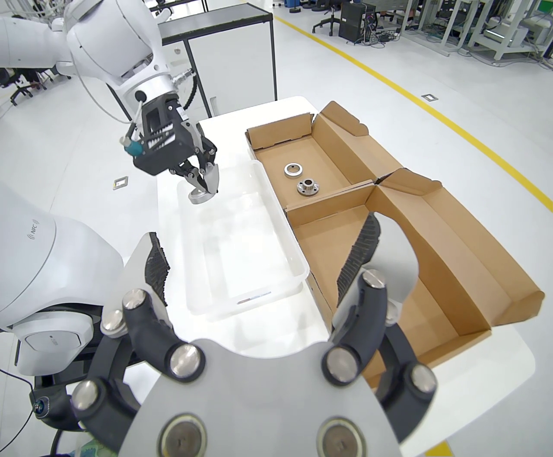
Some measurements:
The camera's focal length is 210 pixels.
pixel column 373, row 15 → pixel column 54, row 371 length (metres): 4.467
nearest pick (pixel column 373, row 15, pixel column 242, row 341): pixel column 242, row 341
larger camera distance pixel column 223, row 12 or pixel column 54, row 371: pixel column 223, row 12
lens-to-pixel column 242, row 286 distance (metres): 0.420
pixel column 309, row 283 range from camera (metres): 0.385
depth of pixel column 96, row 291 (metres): 0.410
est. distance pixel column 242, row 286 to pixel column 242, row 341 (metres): 0.098
